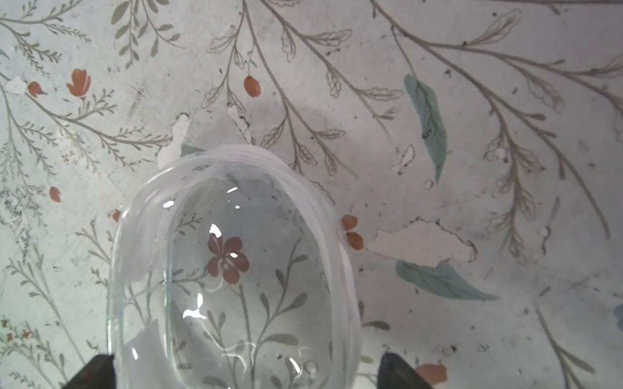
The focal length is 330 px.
How far into the scene is pixel 209,328, counting from the camera?
1) 0.128m 2) 0.030m 3) 0.061m 4) 0.266m
1) 0.128m
Could you tell me how far apart pixel 9,367 and pixel 555,326 really are?
1) 0.106m 2) 0.488m 3) 1.047m 4) 0.227m
4) 0.227m
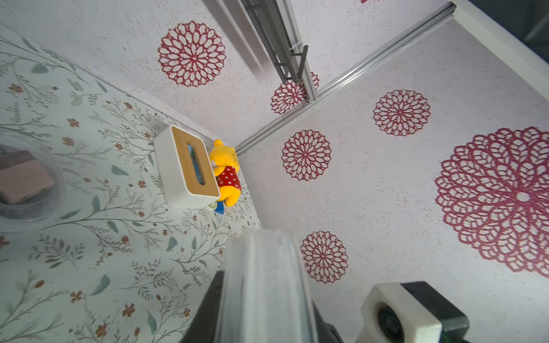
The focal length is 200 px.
How far into the scene is pixel 396,319, counting from the camera?
1) 0.083m 2) 0.119m 3) 0.170m 4) 0.244m
2) 0.119m
Could you tell me how far apart pixel 148,147 and pixel 145,203 really are?
1) 0.131m 2) 0.088m
1) 0.131m
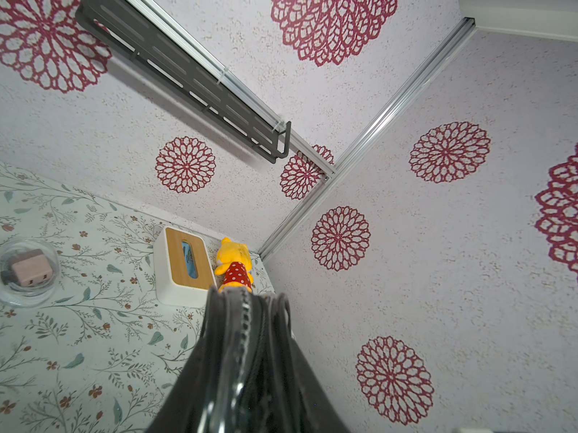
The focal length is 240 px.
How far into the scene is pixel 467,363, counting from the camera?
1) 0.327m 2) 0.589m
2) 0.589m
Could you tell me how far apart pixel 285,78 and the pink charger located at 28,272 really are?
1) 0.232m 2) 0.649m 3) 0.326m 4) 0.460m
2) 0.649m
